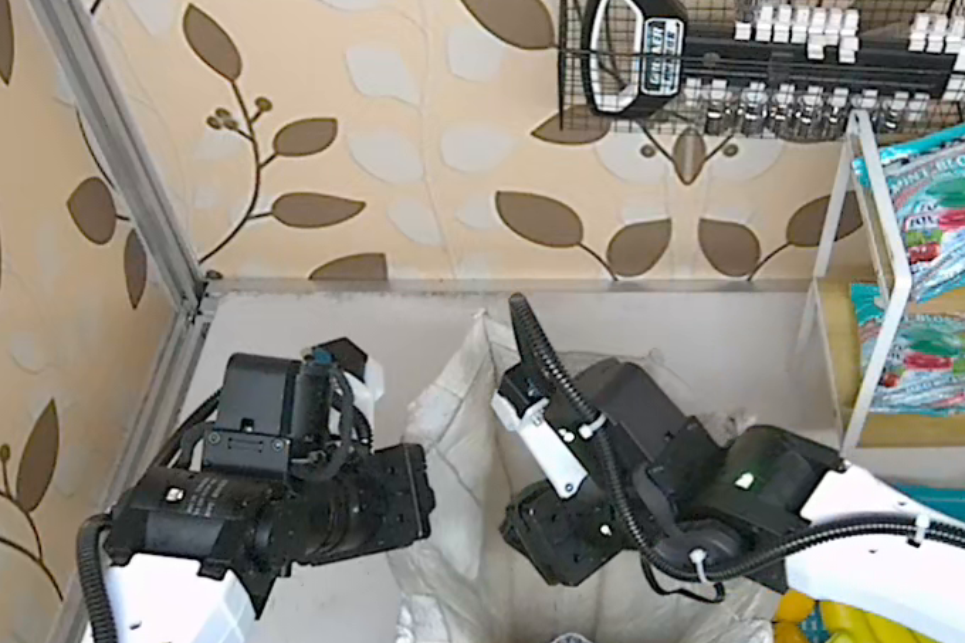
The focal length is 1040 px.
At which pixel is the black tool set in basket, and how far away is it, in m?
(768, 68), 0.853 m
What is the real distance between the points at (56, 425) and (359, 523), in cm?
51.9
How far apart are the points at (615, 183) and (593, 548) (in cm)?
56.3
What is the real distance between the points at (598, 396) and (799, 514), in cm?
12.9
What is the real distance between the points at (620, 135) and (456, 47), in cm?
20.4
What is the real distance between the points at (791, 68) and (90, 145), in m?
0.720
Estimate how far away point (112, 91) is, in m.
1.052
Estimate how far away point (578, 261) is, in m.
1.238
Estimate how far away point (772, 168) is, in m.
1.137
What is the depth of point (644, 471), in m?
0.589
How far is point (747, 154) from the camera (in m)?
1.119
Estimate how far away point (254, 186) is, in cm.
116.7
